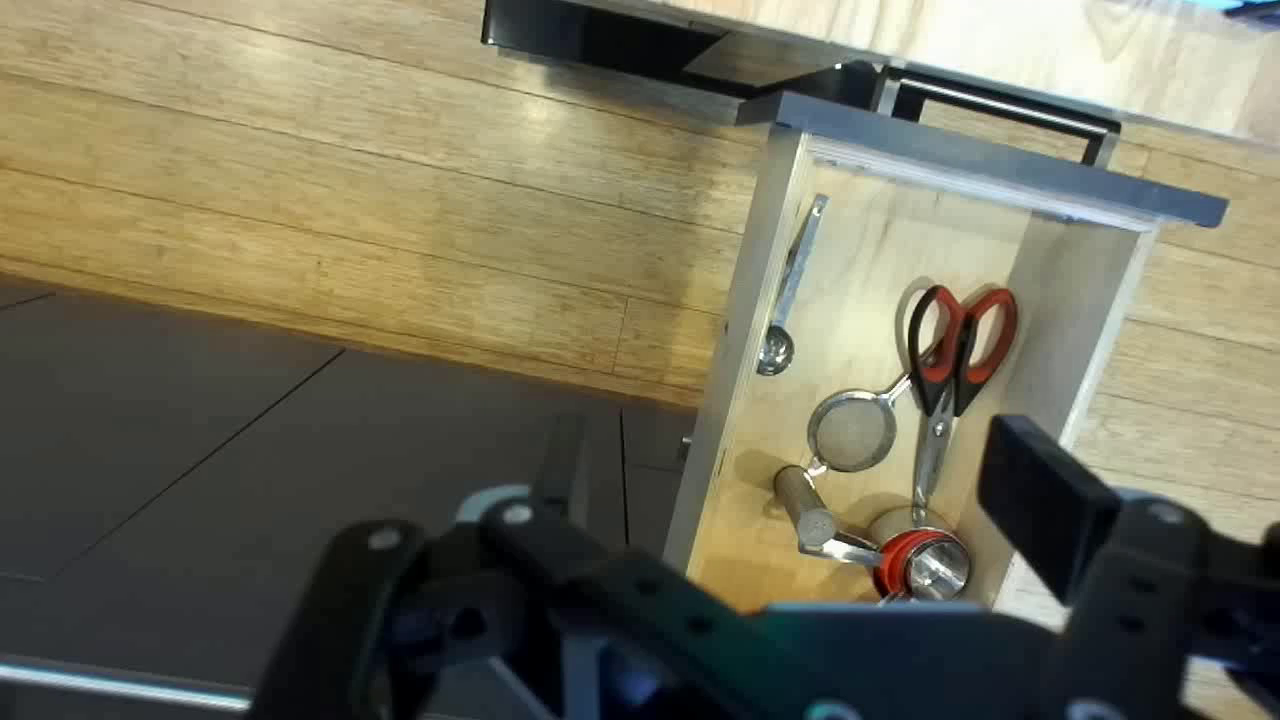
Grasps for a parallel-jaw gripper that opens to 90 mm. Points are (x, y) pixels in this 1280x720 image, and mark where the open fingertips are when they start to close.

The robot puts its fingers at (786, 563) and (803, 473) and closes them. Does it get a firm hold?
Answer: Yes

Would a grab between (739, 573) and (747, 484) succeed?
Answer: No

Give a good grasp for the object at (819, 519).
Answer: [[769, 522], [846, 505]]

